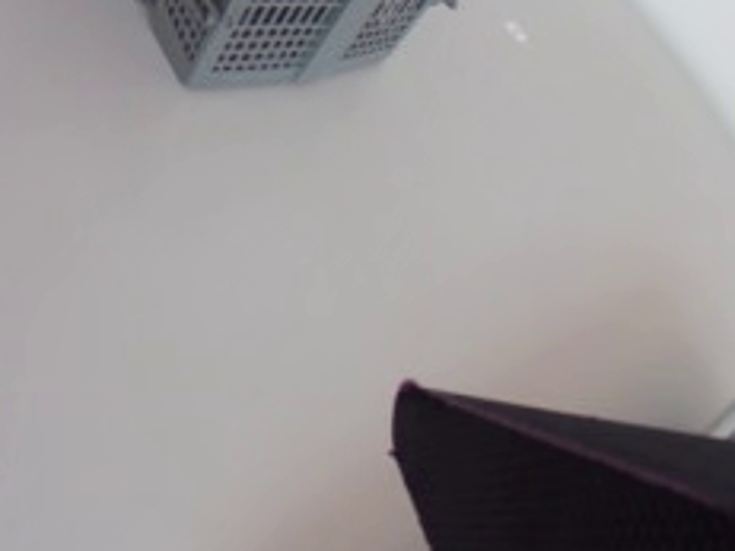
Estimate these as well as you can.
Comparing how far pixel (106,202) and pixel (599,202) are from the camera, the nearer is pixel (106,202).
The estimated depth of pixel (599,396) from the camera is 393 millimeters.
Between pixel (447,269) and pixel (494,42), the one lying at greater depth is pixel (494,42).
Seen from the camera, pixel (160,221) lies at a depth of 297 millimeters.
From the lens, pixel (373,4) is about 333 millimeters away.
